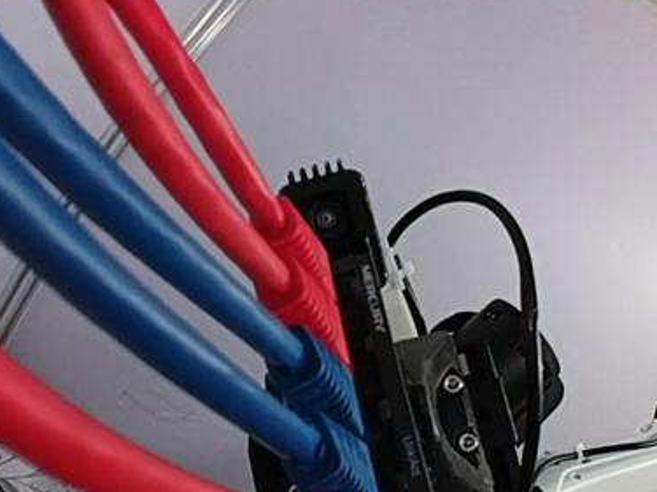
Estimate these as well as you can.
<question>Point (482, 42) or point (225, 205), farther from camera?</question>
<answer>Point (482, 42)</answer>
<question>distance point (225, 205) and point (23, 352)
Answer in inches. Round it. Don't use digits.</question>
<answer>Thirty-one inches</answer>
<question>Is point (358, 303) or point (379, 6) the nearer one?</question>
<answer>Point (358, 303)</answer>
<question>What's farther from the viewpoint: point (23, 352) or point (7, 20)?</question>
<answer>Point (23, 352)</answer>
